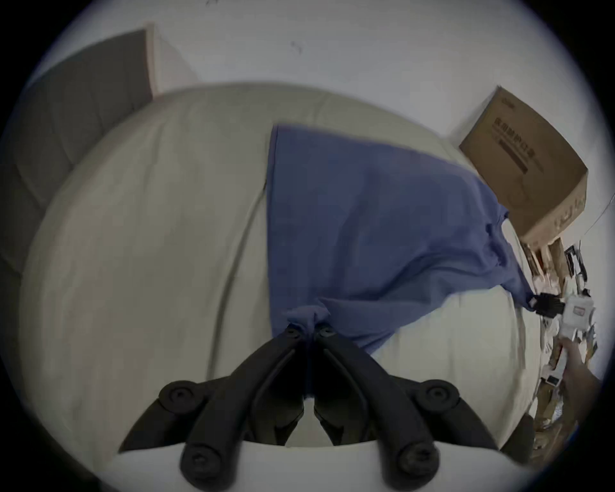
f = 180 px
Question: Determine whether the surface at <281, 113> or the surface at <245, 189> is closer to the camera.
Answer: the surface at <245, 189>

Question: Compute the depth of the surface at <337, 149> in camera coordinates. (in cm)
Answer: 26.8cm

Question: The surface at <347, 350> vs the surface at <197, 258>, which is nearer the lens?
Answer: the surface at <347, 350>

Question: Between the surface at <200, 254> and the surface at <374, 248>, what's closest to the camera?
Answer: the surface at <200, 254>

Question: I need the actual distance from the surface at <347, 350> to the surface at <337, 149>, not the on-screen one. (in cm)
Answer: 28.5cm

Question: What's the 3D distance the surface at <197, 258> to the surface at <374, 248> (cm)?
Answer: 17.6cm

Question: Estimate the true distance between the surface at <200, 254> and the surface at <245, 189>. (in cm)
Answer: 8.7cm

